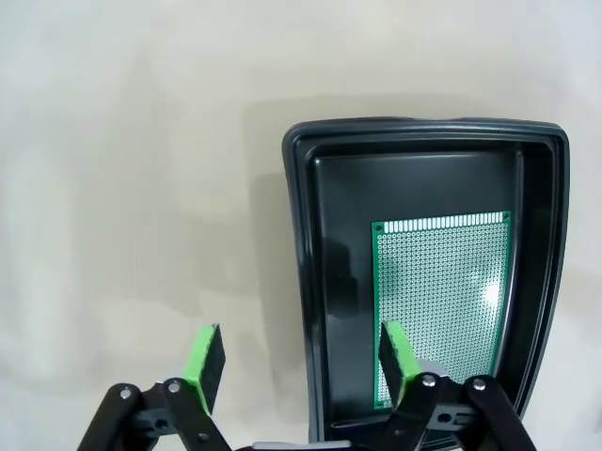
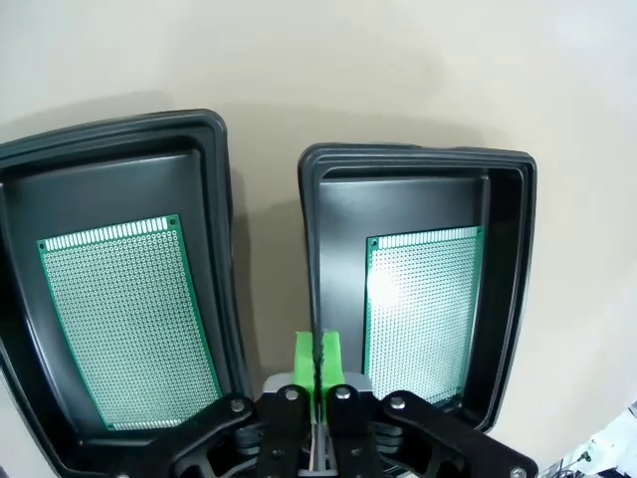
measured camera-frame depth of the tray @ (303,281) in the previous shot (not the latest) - 13.6 cm.
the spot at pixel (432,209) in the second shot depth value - 16.9 cm.
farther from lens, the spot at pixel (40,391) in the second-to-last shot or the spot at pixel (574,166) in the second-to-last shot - The spot at pixel (40,391) in the second-to-last shot.
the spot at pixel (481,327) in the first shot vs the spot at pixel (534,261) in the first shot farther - The spot at pixel (481,327) in the first shot.
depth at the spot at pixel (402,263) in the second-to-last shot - 16.8 cm.
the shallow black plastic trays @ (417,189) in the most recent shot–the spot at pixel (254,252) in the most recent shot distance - 8.4 cm.
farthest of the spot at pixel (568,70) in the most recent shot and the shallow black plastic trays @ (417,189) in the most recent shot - The spot at pixel (568,70) in the most recent shot.
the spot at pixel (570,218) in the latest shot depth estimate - 22.3 cm.
